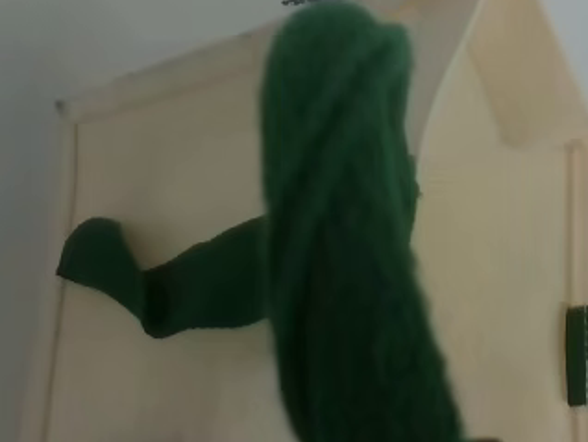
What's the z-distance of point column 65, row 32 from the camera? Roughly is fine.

52cm

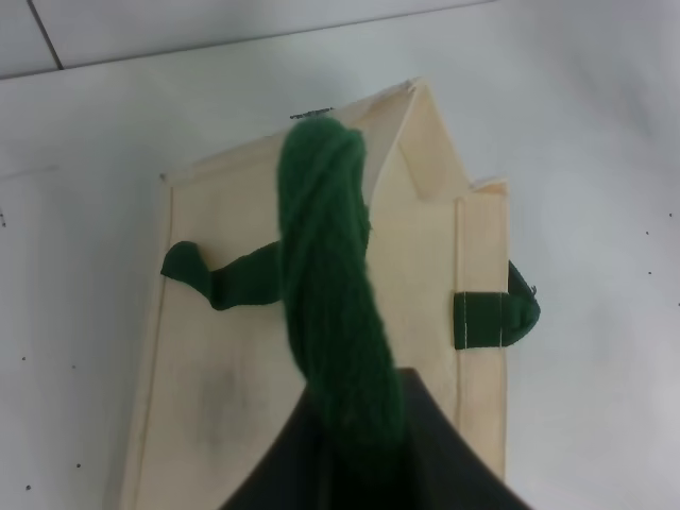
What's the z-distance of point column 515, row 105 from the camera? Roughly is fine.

56cm

